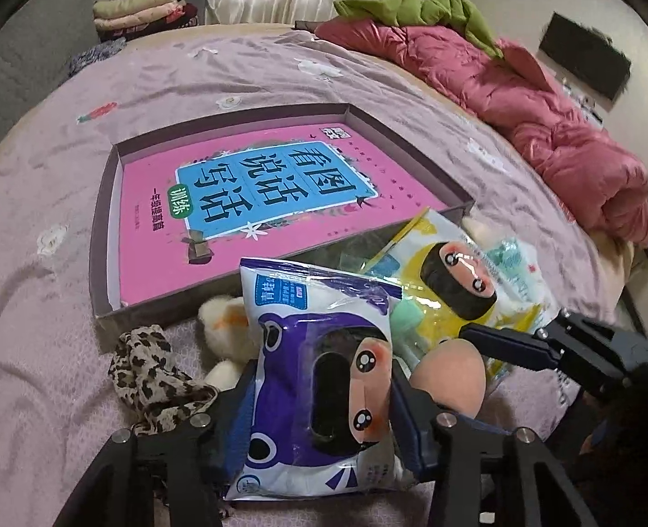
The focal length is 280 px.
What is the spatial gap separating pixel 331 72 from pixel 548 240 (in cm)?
49.7

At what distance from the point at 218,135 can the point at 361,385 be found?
30.1 cm

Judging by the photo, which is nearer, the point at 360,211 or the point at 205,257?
the point at 205,257

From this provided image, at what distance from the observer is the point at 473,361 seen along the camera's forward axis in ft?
0.38

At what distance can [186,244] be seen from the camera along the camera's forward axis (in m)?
0.18

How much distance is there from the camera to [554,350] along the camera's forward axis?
0.344ft

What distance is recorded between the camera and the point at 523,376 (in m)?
0.17

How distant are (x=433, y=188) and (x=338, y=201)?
105mm

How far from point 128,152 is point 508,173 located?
1.788 ft

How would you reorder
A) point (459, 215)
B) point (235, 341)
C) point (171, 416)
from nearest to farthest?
point (171, 416) < point (235, 341) < point (459, 215)

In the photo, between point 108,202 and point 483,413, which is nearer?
point 483,413

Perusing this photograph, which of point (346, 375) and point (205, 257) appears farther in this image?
point (205, 257)

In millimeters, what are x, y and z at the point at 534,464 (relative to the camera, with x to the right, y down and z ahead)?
(57, 52, 44)

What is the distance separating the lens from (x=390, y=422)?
9.1 centimetres

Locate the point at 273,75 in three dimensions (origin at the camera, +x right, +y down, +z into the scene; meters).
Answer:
(-0.091, -0.345, 0.421)

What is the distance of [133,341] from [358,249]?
13.6 centimetres

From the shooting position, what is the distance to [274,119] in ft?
1.01

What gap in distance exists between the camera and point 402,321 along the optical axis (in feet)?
0.48

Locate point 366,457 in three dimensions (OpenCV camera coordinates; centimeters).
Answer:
(1.6, 7.2, 8.6)

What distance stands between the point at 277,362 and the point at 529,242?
338 mm

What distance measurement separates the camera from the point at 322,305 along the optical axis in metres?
0.11

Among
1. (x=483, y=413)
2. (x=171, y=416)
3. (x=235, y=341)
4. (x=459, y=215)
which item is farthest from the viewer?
(x=459, y=215)

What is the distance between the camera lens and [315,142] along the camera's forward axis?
30.3 cm
